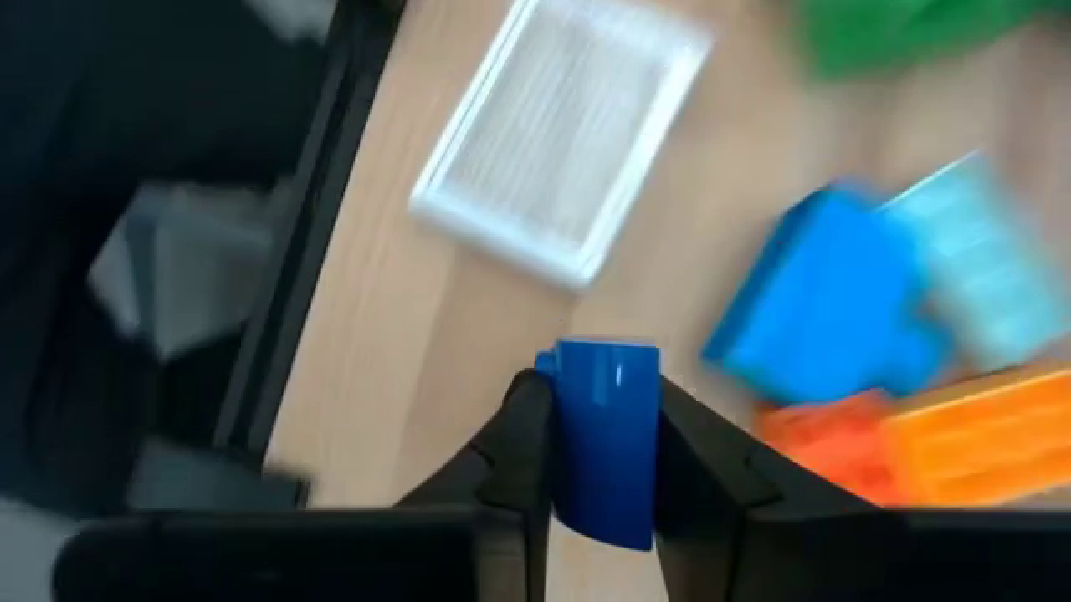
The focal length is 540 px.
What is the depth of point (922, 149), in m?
0.186
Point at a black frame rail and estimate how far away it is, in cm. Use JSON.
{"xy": [286, 286], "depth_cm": 18.9}
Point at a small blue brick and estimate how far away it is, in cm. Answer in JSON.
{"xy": [604, 438], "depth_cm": 8.2}
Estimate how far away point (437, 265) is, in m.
0.188
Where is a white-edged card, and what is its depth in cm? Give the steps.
Position in the image: (561, 129)
Opposite edges: (474, 80), (648, 167)
Size in the image = √((648 - 474)² + (167 - 80)²) = 195 px
Physical size ≈ 6.3 cm
Depth = focal length · physical size / size in the image = 540 · 6.3 / 195 = 17.4 cm
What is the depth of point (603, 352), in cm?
8.4
